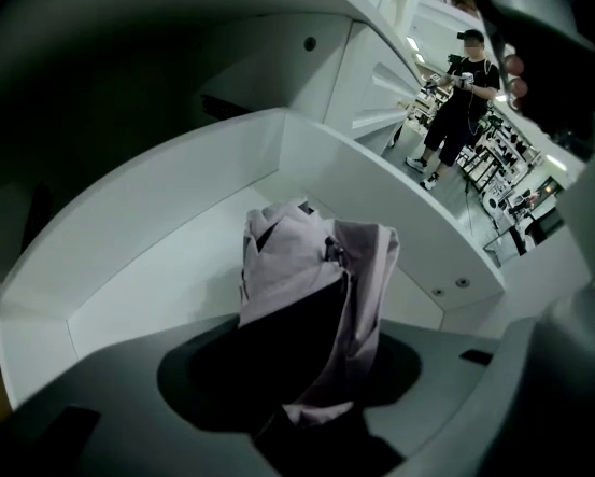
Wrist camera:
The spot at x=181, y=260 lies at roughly fourteen centimetres from the camera.
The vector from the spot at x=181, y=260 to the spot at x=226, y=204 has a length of eight centimetres.
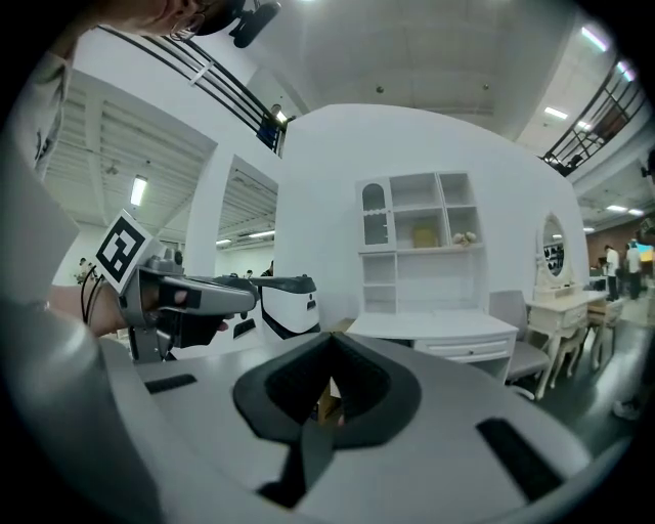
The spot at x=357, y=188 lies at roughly one hundred twenty-four centimetres from the camera.
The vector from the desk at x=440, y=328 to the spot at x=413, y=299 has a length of forty-nine centimetres.
